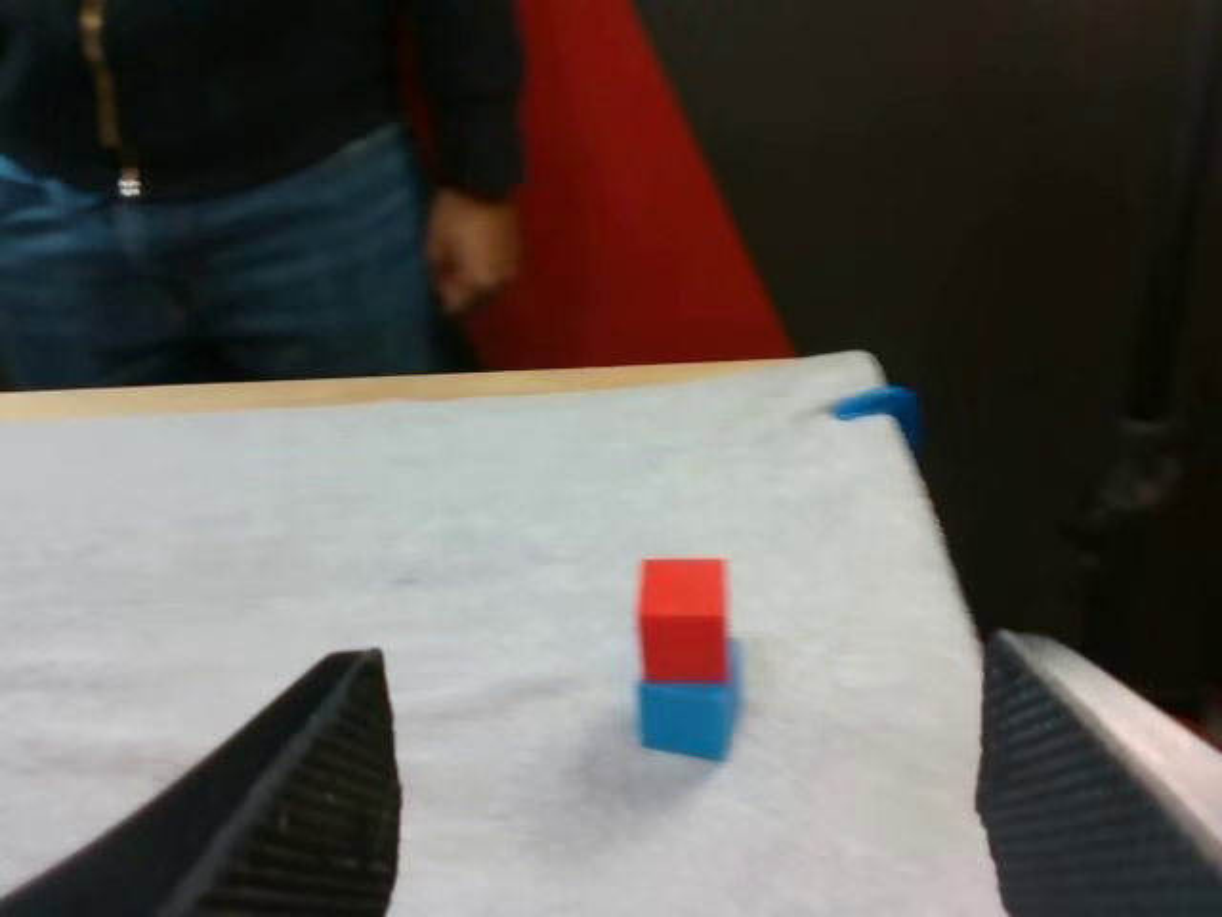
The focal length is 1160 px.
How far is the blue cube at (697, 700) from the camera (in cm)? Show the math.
True size ≈ 4.7 cm
Endpoints: (638, 700), (739, 700)
Apparent size = 739 - 638 = 101 px
Depth = focal length * true size / apparent size = 1160 * 4.7 / 101 = 54.0 cm
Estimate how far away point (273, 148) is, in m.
0.911
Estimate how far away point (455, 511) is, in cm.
69.5
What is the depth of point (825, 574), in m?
0.632
